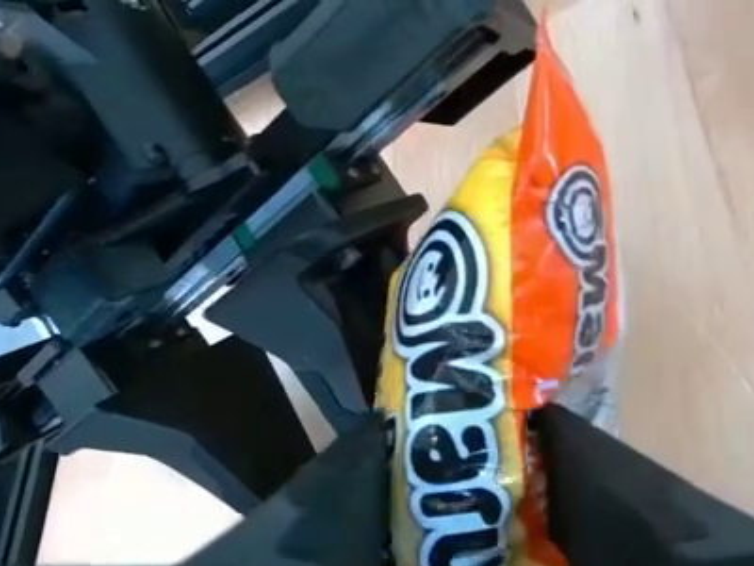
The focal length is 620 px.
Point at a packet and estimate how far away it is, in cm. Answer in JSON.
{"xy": [502, 323], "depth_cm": 8.8}
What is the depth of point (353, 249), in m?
0.120
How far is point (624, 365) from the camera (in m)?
0.144
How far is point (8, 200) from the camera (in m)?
0.098
